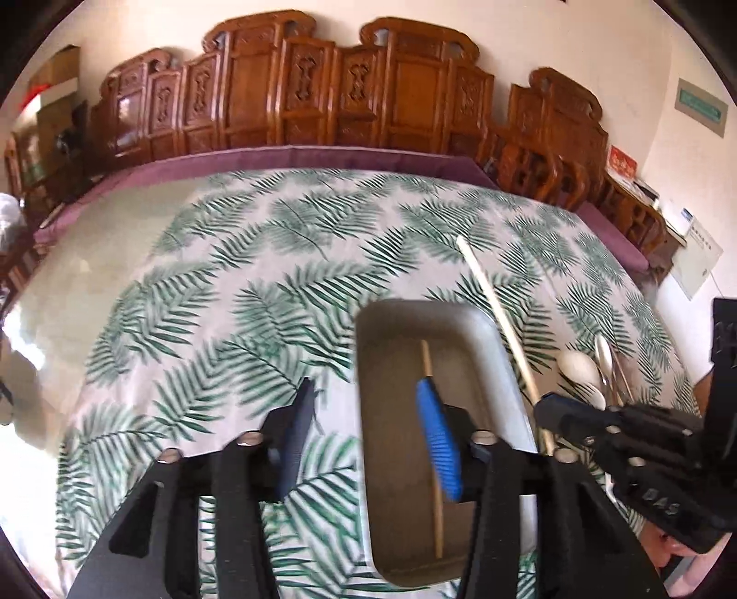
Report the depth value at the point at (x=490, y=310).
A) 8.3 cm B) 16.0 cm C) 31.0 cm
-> C
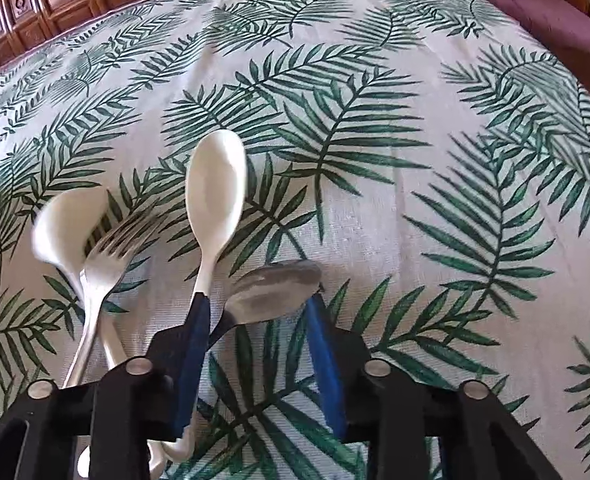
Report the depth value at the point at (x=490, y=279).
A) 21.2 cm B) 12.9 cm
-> B
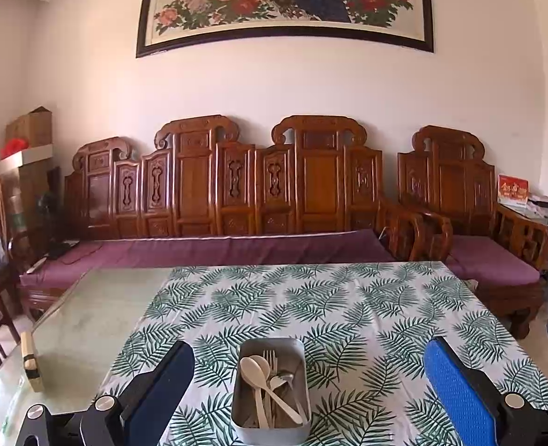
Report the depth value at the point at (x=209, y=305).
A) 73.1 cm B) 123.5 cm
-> A
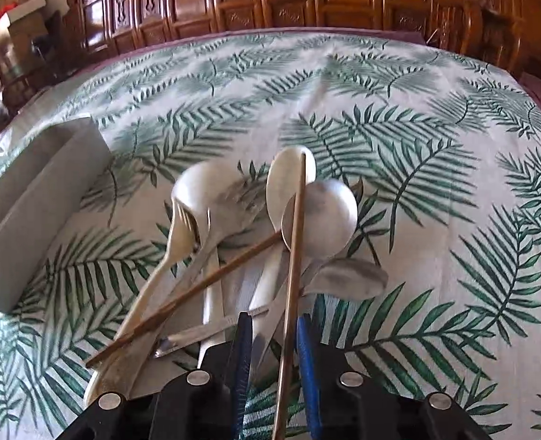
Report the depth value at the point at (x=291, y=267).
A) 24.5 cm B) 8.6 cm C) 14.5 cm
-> C
